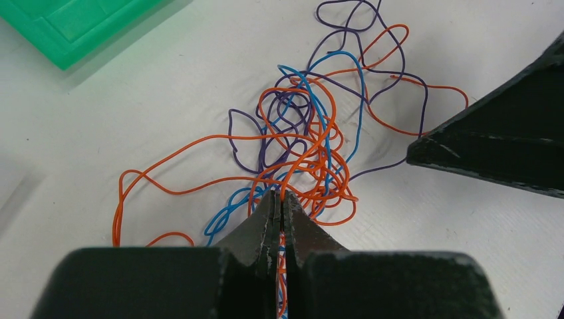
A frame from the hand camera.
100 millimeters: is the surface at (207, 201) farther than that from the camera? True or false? true
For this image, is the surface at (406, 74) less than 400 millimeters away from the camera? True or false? true
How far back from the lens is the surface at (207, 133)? roughly 216 millimeters
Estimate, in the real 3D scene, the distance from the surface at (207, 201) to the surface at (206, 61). roughly 108 millimeters
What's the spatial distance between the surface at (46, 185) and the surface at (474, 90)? roughly 358 millimeters
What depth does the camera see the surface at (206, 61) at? roughly 226 millimeters
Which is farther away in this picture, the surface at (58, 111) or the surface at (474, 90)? the surface at (474, 90)
